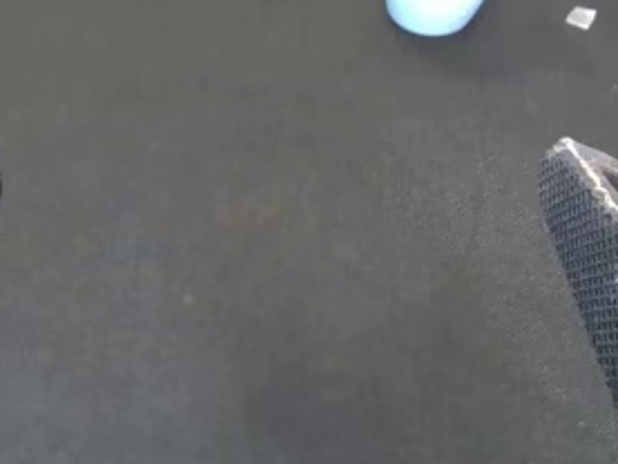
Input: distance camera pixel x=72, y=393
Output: It's 301 mm away.
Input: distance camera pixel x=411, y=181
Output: It's 383 mm away.
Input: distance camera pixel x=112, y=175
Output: It's 369 mm away.
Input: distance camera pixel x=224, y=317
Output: It's 328 mm away.
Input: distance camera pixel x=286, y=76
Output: It's 422 mm away.
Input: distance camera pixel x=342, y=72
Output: It's 427 mm away.
